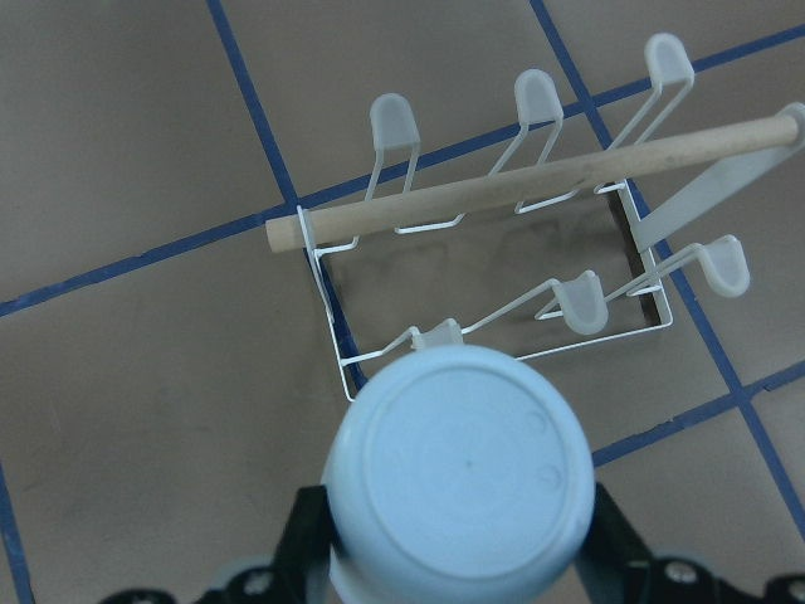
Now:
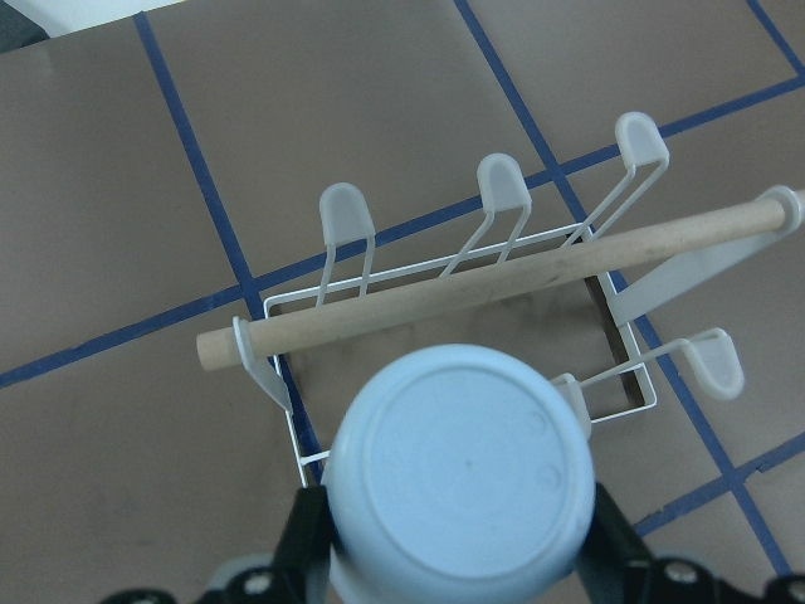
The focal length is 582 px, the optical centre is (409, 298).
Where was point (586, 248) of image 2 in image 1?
[611, 155]
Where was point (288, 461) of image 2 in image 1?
[330, 361]
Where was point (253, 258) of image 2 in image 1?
[298, 179]
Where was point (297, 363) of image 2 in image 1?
[338, 276]
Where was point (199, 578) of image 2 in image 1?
[249, 459]
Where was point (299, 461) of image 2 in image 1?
[340, 362]
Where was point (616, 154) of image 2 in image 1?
[647, 86]
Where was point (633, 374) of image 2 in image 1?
[651, 296]
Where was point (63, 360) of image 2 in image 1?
[128, 267]
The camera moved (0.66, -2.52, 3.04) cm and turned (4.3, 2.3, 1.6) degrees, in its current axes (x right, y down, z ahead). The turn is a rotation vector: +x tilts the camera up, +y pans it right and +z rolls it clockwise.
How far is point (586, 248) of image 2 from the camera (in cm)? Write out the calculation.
Same point in image 1: (611, 155)
Lens distortion: small
With the camera's turn undone = (611, 155) rotated by (-4.3, -2.3, -1.6) degrees = (579, 197)
Shift in y = 197 - 248 = -51 px
Pixels from centre = 197 - 298 = -101 px
Depth = (focal length * move down - pixels from centre * move ahead) / shift = (582 * (-2.52) - (-101) * 3.04) / (-51) = (-1466.64 - (-307.04)) / (-51) = -1159.6 / (-51) = 22.7 cm
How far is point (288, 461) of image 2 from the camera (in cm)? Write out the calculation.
Same point in image 1: (330, 361)
Lens distortion: small
With the camera's turn undone = (330, 361) rotated by (-4.3, -2.3, -1.6) degrees = (307, 409)
Shift in y = 409 - 461 = -52 px
Pixels from centre = 409 - 298 = 111 px
Depth = (focal length * move down - pixels from centre * move ahead) / shift = (582 * (-2.52) - 111 * 3.04) / (-52) = (-1466.64 - 337.44) / (-52) = -1804.08 / (-52) = 34.7 cm
